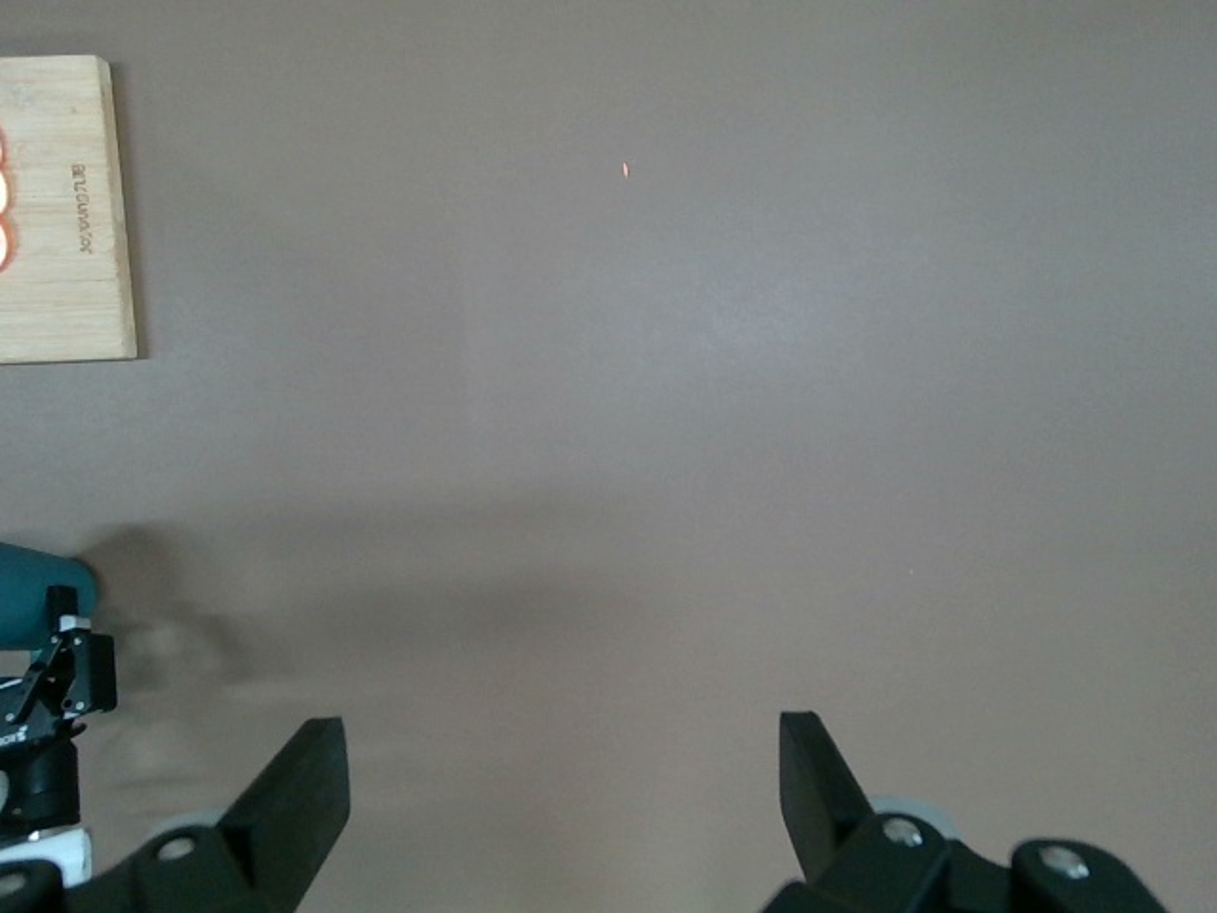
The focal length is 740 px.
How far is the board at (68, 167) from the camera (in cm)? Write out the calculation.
Physical span ≈ 23.8 cm
Edge pixels: (68, 58), (68, 360)
Span in pixels = 360 - 58 = 302 px
Depth = focal length · physical span / span in pixels = 740 · 23.8 / 302 = 58.3 cm
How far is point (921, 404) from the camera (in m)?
0.609
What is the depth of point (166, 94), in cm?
59.1
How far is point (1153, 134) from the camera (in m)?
0.585
